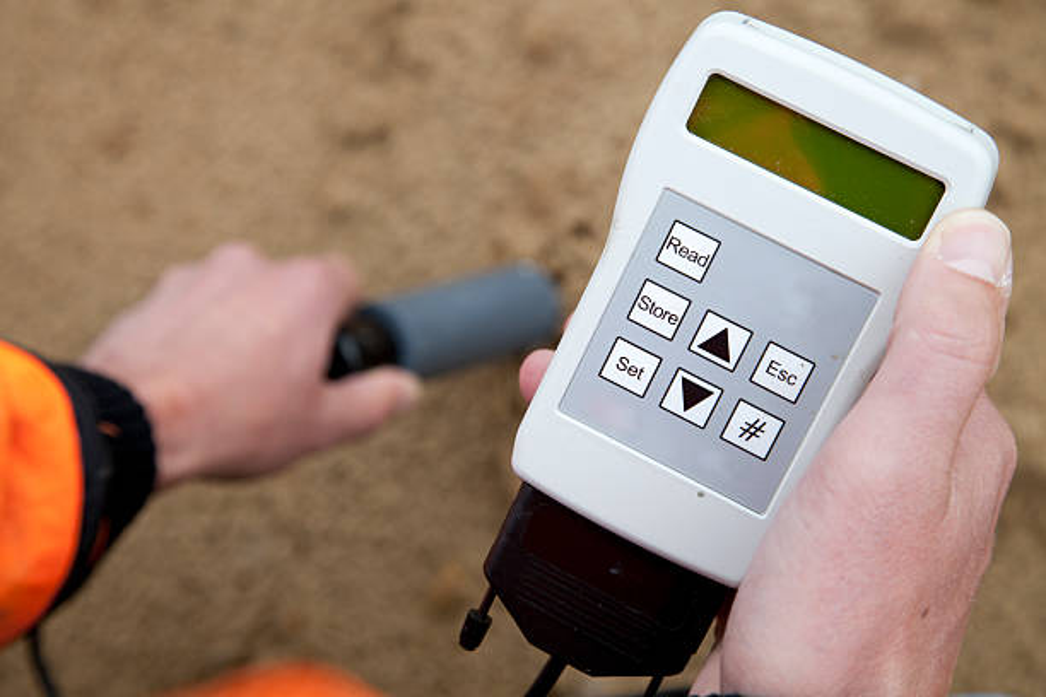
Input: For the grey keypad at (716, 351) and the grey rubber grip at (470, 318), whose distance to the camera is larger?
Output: The grey rubber grip
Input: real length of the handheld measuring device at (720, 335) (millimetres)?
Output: 166 mm
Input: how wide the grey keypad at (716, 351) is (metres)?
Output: 0.059 m
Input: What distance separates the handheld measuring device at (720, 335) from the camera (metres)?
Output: 0.402 m
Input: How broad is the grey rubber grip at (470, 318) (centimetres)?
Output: 3.5 cm
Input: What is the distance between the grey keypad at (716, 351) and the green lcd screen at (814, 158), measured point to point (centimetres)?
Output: 5.4 cm
